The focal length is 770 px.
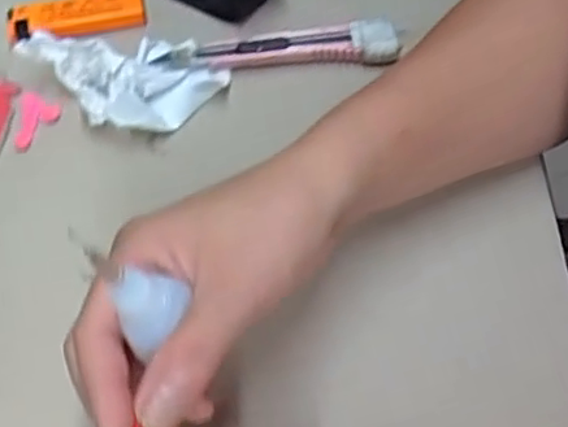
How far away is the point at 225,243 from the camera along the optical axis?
0.962 feet

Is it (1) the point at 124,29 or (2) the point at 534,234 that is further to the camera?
(1) the point at 124,29

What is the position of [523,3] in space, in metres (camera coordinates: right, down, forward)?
(0.114, -0.100, 0.376)

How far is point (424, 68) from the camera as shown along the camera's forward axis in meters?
0.358

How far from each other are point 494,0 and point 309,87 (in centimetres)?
10.6

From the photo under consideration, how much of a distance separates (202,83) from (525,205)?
0.180 metres

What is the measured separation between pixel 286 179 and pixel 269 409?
111 millimetres

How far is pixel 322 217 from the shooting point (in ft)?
1.007

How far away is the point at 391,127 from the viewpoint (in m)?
0.338

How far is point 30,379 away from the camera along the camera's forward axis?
365mm

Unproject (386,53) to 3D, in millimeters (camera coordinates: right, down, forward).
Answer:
(57, -88, 432)

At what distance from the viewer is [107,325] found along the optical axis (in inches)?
10.82

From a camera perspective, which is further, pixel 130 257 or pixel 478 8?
pixel 478 8

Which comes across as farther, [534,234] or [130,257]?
[534,234]

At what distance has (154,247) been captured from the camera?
0.942ft

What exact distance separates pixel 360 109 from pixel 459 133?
5.0 cm

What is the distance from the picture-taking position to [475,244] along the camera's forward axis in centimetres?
38.7

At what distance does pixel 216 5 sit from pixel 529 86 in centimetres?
18.5

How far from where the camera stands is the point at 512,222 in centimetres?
39.1

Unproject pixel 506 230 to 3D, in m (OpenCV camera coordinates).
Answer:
(0.110, 0.008, 0.391)

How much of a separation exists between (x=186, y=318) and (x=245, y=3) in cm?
23.7

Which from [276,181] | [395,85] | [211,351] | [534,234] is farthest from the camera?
[534,234]

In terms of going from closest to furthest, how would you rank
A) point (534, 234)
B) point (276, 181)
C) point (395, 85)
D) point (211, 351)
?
point (211, 351) < point (276, 181) < point (395, 85) < point (534, 234)
